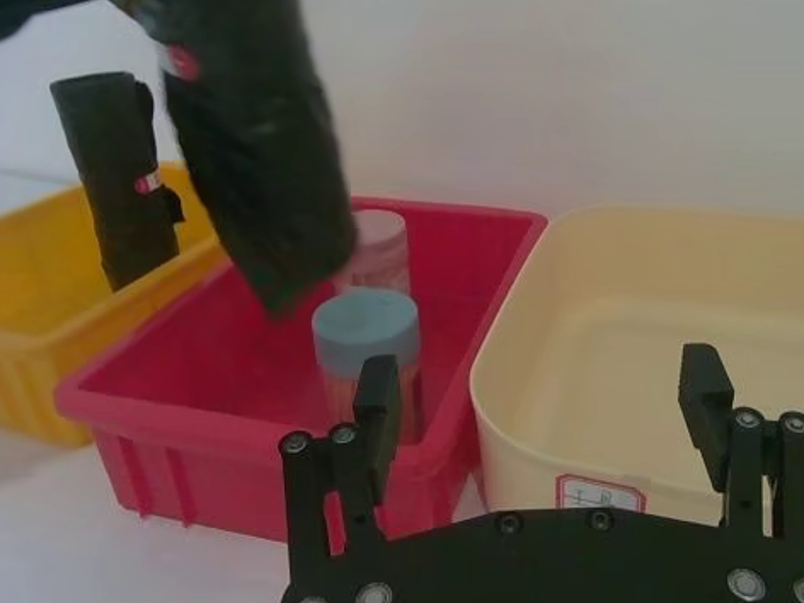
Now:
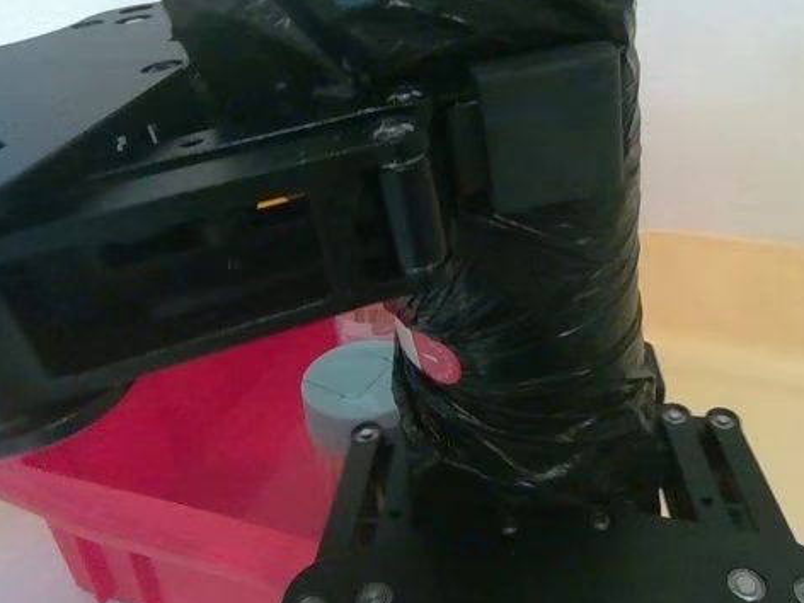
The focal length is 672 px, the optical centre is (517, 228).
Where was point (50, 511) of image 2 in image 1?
[98, 419]
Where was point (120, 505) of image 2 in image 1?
[161, 414]
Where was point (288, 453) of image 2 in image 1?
[295, 400]
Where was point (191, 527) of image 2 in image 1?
[223, 427]
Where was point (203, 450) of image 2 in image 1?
[219, 399]
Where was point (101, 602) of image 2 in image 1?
[141, 516]
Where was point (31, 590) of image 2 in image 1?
[77, 508]
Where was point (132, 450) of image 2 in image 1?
[160, 391]
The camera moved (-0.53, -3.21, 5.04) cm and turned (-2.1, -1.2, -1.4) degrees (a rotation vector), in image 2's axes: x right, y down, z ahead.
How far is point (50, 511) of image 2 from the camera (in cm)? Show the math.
Same point in image 1: (98, 419)
Lens distortion: small
Corrected for the turn = (98, 419) rotated by (2.1, 1.2, 1.4) degrees = (117, 381)
Disparity in y = 381 - 511 = -130 px
Pixels from centre = 381 - 228 = 153 px
Depth = (focal length * move down - pixels from centre * move ahead) / disparity = (672 * (-3.21) - 153 * 5.04) / (-130) = (-2157.12 - 771.12) / (-130) = -2928.24 / (-130) = 22.5 cm
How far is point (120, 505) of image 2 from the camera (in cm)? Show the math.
Same point in image 1: (161, 414)
Lens distortion: small
Corrected for the turn = (161, 414) rotated by (2.1, 1.2, 1.4) degrees = (178, 378)
Disparity in y = 378 - 505 = -127 px
Pixels from centre = 378 - 228 = 150 px
Depth = (focal length * move down - pixels from centre * move ahead) / disparity = (672 * (-3.21) - 150 * 5.04) / (-127) = (-2157.12 - 756) / (-127) = -2913.12 / (-127) = 22.9 cm
